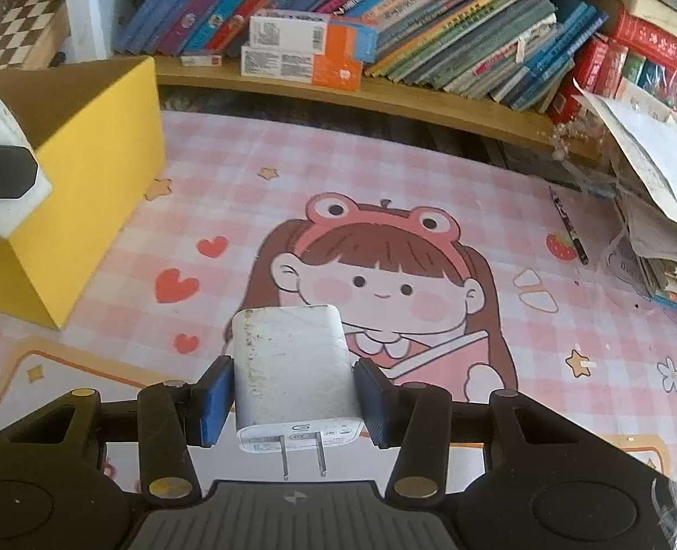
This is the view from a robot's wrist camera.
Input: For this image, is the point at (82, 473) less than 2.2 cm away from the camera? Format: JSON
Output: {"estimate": false}
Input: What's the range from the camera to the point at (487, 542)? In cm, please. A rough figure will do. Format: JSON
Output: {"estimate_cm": 4}
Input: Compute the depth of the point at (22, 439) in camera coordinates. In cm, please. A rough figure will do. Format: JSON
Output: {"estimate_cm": 6}
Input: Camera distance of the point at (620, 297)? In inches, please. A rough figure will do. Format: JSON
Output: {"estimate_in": 14}
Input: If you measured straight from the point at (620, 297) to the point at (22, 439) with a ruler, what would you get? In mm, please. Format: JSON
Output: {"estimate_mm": 446}
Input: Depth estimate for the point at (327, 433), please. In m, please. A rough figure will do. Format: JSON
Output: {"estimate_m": 0.12}
